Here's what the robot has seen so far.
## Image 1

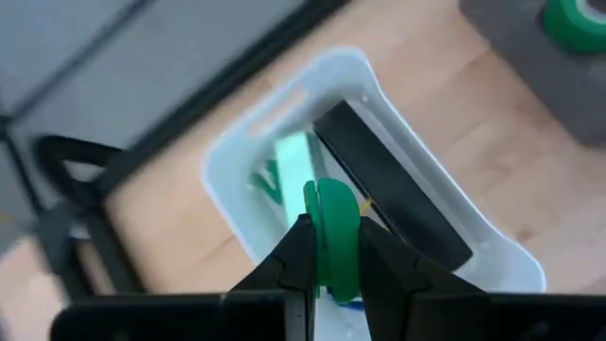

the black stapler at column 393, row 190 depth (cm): 20.7
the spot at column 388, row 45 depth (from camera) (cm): 27.0
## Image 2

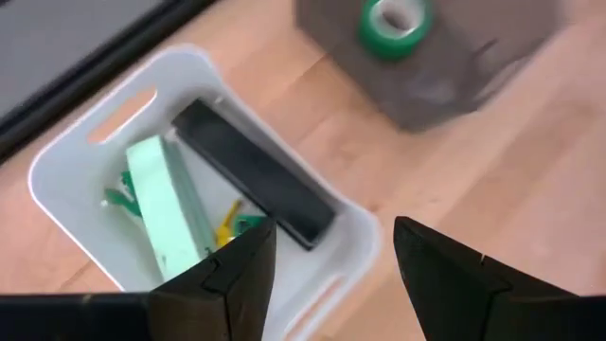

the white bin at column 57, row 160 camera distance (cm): 20.1
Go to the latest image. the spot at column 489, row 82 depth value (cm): 30.2
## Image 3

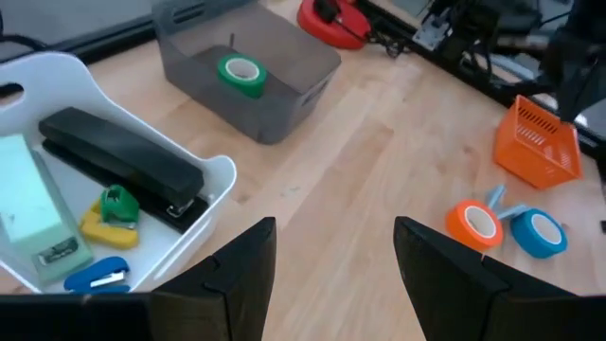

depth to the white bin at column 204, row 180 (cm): 25.6
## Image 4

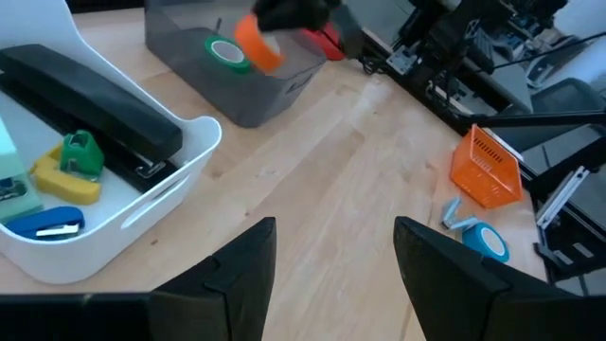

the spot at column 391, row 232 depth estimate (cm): 37.5
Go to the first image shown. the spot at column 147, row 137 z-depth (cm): 31.0
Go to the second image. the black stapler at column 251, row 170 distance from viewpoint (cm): 21.9
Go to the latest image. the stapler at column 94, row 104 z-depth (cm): 21.8
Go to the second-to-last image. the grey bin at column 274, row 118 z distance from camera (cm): 33.3
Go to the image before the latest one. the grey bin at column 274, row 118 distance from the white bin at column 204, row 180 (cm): 11.4
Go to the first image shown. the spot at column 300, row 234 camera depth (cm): 8.9
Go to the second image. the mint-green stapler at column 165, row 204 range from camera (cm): 20.9
